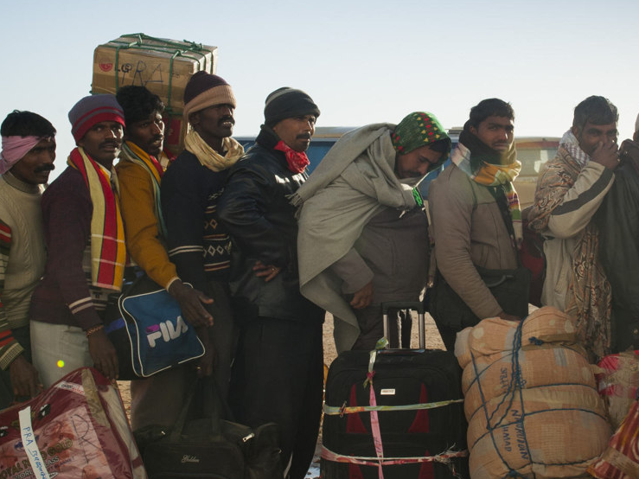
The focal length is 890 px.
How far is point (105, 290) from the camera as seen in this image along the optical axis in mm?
4398

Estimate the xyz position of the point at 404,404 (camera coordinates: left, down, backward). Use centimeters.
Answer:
(-38, 74, -398)

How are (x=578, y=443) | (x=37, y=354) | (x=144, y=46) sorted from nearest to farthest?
(x=578, y=443) → (x=37, y=354) → (x=144, y=46)

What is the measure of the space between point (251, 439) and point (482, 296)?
1367 mm

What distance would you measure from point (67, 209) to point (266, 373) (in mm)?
1290

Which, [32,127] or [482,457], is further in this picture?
[32,127]

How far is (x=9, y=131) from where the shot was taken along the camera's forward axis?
14.7 feet

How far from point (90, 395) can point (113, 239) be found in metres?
0.89

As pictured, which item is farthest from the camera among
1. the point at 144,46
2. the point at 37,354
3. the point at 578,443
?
the point at 144,46

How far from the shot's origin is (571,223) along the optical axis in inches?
178

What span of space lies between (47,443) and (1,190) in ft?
4.30

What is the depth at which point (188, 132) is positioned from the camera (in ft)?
15.6

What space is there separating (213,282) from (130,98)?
1.16 metres

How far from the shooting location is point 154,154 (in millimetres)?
5169

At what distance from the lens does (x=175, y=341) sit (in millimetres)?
4320

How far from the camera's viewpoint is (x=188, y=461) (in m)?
4.11

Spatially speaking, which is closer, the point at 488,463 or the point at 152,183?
the point at 488,463

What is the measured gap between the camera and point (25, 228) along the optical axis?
4379mm

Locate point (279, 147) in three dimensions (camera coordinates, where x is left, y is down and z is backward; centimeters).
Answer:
(21, -49, -480)

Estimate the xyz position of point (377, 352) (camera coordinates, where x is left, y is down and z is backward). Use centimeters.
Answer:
(-28, 54, -421)

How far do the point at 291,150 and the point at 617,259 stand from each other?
1791mm

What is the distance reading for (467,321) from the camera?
15.3 feet
